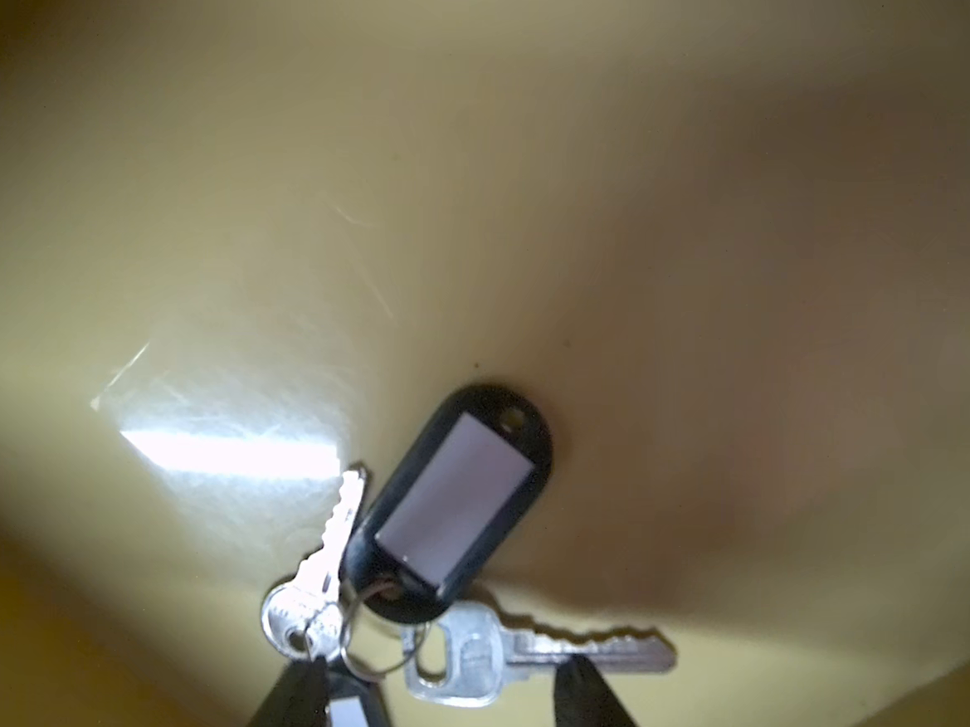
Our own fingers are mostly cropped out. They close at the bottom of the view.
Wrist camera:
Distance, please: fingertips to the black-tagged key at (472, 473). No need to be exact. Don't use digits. Four centimetres
